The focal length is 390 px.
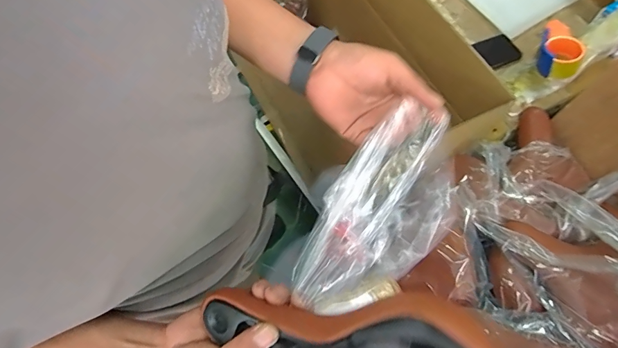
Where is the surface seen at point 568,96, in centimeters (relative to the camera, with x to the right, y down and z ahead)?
(55.9, -16.6, 84.6)

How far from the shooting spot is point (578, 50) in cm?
82.8

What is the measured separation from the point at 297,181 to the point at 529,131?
62.8cm

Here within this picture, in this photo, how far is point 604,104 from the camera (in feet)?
2.326

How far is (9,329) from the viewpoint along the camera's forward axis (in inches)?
9.06

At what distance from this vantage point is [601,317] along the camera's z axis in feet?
1.884

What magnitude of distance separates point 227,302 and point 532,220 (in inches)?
22.95

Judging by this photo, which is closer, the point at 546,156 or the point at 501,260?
the point at 501,260

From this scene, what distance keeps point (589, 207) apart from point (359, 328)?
1.550 ft

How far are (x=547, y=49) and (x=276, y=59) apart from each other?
70.7 cm

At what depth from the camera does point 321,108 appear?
1.331 feet

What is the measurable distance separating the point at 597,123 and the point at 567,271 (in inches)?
12.09

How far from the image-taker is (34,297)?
0.752ft

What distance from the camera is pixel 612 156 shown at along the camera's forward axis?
2.391 ft

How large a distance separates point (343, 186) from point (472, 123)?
0.453m

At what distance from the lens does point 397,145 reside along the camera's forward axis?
356 millimetres

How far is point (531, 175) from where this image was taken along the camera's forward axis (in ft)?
2.521

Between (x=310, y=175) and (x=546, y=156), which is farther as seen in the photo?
(x=310, y=175)

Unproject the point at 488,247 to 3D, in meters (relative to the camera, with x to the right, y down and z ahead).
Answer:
(0.318, 0.129, 0.695)

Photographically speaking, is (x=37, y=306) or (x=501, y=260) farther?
(x=501, y=260)

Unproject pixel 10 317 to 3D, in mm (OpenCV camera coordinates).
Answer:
(-172, 83, 226)

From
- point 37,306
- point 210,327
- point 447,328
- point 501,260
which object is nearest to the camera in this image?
point 37,306

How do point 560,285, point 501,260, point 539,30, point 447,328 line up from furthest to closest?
point 539,30, point 501,260, point 560,285, point 447,328
